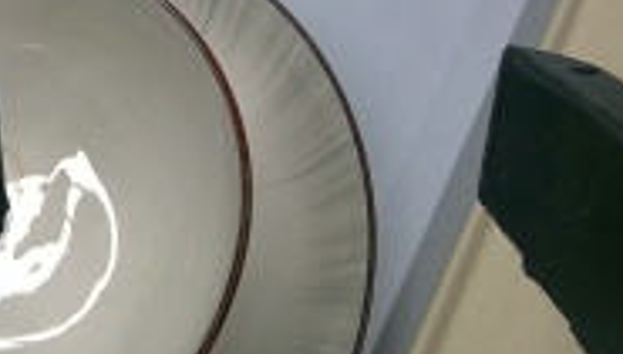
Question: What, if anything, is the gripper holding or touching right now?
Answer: The dark gripper part on the right doesn't appear to be holding or touching anything.

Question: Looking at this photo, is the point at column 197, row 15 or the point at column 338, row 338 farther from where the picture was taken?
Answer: point at column 197, row 15

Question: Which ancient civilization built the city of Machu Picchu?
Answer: Machu Picchu was built by the Inca in the fifteenth century.

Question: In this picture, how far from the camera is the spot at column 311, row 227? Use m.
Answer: 0.193

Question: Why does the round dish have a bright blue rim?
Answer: Its rim is actually reddish-brown.

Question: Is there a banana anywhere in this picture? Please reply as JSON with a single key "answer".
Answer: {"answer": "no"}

